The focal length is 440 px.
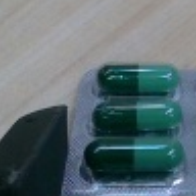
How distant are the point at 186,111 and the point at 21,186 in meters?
0.041

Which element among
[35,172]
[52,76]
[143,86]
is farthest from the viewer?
[52,76]

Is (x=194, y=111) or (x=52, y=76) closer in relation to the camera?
(x=194, y=111)

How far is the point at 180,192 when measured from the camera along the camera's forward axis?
0.083 meters

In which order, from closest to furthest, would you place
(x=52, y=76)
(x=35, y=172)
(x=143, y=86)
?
1. (x=35, y=172)
2. (x=143, y=86)
3. (x=52, y=76)

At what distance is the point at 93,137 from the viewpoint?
0.092m

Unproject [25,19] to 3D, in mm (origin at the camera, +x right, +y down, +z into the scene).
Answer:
(-22, -24, 140)

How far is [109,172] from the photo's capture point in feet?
0.282

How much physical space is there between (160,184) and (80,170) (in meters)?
0.016

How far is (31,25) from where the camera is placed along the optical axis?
13.9cm

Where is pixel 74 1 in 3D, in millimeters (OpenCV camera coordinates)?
(-7, -30, 143)

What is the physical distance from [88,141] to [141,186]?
0.049 ft

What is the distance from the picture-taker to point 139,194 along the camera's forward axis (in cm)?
8.4

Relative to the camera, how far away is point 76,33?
137mm

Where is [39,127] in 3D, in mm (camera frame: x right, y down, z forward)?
(-11, 6, 85)

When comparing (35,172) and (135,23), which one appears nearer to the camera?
(35,172)

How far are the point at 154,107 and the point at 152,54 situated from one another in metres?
0.042

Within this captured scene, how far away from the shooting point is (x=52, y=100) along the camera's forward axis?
125 mm

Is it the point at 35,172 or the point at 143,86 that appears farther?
the point at 143,86

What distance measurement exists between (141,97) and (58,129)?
0.021m

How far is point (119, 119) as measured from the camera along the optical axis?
92 mm

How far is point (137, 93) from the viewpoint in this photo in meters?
0.098

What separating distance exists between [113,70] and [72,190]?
0.028 metres
